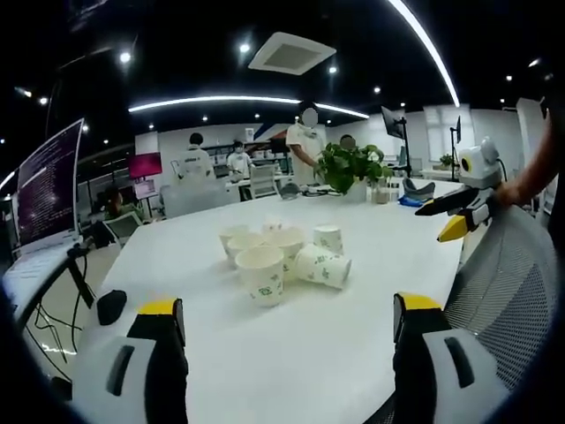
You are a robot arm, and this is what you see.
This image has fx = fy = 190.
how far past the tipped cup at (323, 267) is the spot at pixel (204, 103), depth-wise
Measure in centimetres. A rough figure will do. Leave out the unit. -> 357
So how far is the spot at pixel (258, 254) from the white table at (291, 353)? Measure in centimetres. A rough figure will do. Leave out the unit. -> 16
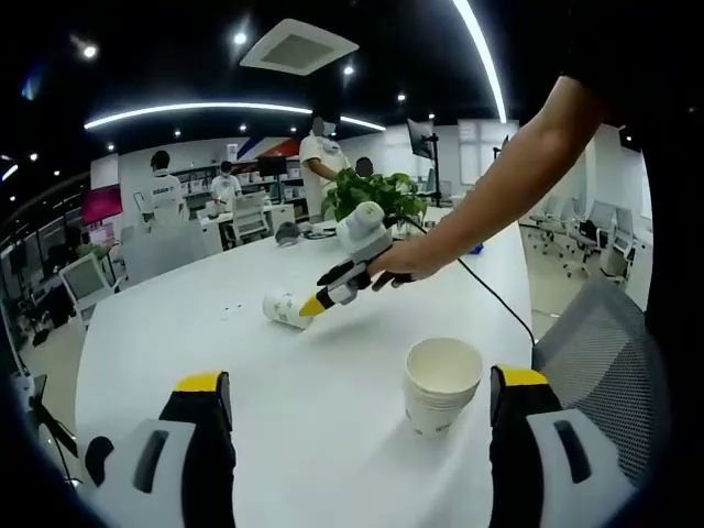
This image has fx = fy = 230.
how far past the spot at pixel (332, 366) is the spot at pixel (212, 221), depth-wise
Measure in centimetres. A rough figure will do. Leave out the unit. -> 218
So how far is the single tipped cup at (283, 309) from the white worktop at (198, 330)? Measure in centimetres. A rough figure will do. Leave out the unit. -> 22
